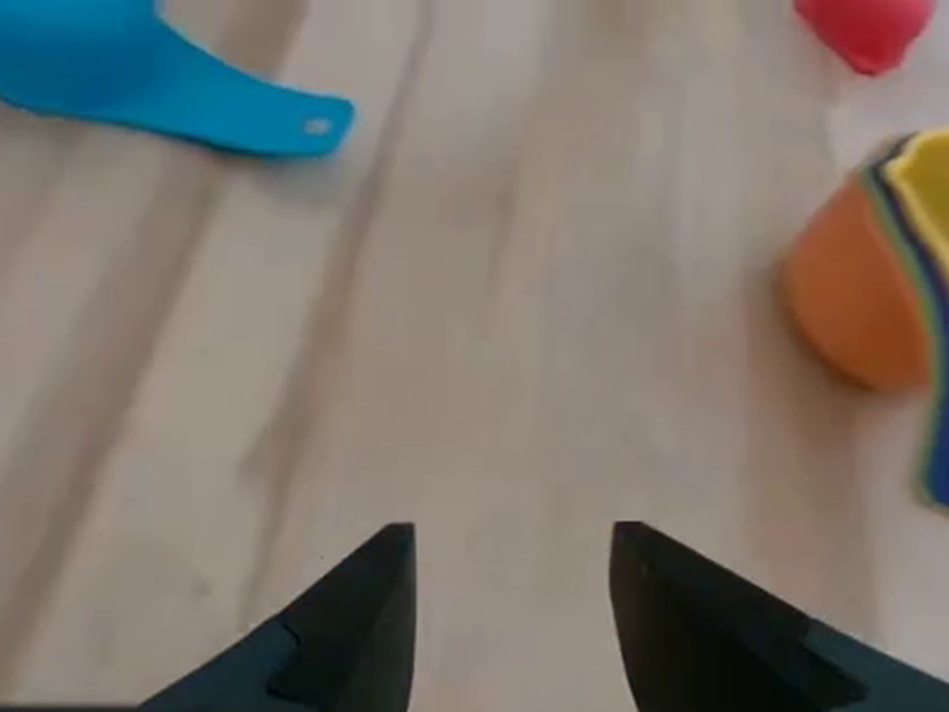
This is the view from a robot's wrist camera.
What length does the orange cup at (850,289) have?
roughly 2.5 inches

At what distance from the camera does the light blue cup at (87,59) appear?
roughly 8.9 inches

